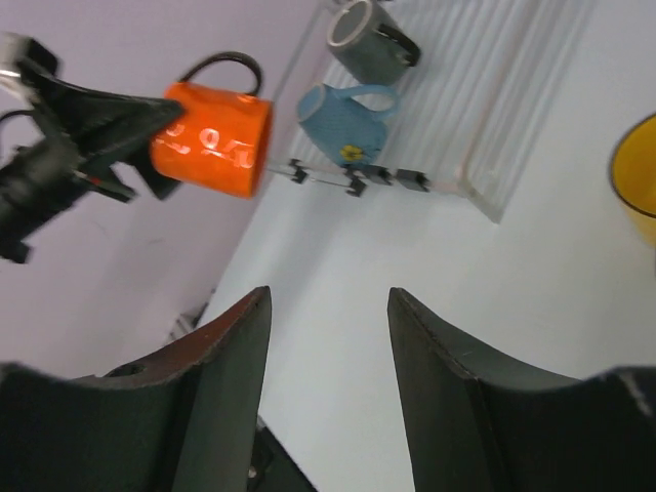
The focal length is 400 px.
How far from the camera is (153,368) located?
7.5 centimetres

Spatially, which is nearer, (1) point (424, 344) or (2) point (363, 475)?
(1) point (424, 344)

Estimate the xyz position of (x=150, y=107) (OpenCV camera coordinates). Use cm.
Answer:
(-14.1, -11.0, 30.8)

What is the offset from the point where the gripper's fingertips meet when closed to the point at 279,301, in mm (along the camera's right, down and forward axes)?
(-80, 65, 467)

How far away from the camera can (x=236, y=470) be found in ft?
0.32

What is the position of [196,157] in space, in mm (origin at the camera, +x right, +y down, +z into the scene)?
(-110, -74, 322)

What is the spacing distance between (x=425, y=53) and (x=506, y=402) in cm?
62.4

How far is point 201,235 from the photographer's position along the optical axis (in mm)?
773

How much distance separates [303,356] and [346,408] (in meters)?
0.10

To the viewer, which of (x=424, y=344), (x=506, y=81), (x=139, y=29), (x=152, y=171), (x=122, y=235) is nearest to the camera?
(x=424, y=344)

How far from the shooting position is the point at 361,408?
0.45 m

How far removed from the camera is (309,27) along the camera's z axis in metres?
0.76

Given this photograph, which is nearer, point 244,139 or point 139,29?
point 244,139

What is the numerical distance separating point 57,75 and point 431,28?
492mm

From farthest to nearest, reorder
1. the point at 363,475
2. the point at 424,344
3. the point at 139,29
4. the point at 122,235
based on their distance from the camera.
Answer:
1. the point at 122,235
2. the point at 139,29
3. the point at 363,475
4. the point at 424,344

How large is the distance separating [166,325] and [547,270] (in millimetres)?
695

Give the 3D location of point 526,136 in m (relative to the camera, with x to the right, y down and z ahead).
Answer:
(0.208, -0.120, 0.426)

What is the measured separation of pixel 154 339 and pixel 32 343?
19.7 centimetres

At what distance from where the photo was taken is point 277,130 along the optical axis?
0.80 metres

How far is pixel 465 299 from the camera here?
40.8cm

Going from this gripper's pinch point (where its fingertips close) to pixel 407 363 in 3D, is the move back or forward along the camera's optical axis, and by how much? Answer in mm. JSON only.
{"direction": "back", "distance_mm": 37}

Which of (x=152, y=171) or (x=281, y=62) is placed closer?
(x=152, y=171)

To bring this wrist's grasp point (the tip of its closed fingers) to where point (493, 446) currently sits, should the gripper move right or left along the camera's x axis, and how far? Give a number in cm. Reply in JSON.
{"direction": "right", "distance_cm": 2.5}

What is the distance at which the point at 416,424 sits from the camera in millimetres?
101

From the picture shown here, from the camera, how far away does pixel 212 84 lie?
70.1 centimetres

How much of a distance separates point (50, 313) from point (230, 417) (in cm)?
73.3

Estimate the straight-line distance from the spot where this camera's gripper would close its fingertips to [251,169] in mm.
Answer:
205
